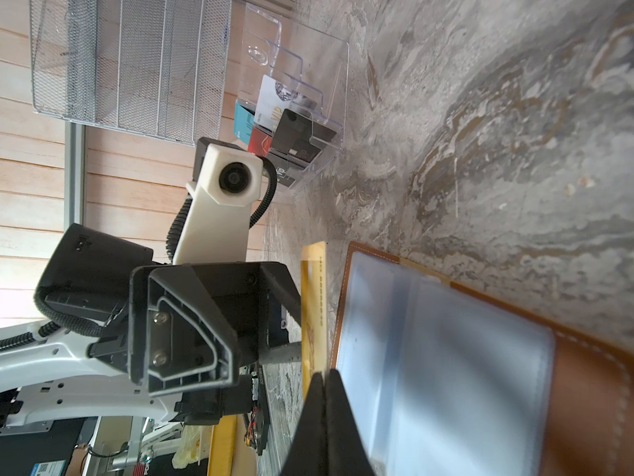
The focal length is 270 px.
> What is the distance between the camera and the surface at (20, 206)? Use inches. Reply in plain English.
Seen from the camera, the surface at (20, 206) lies at a depth of 24.2 in.
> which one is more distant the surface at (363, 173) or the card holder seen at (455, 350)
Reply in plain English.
In terms of distance to the camera, between the surface at (363, 173) and the card holder seen at (455, 350) the larger belongs to the surface at (363, 173).
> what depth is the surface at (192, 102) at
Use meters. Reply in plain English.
The estimated depth of the surface at (192, 102) from the camera is 0.564 m.
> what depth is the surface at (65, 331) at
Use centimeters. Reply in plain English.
The surface at (65, 331) lies at roughly 27.9 cm from the camera.
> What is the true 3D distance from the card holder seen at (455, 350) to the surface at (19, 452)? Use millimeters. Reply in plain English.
The distance of the card holder seen at (455, 350) from the surface at (19, 452) is about 1159 mm.
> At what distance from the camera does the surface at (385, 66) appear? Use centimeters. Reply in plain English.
The depth of the surface at (385, 66) is 18.9 cm.
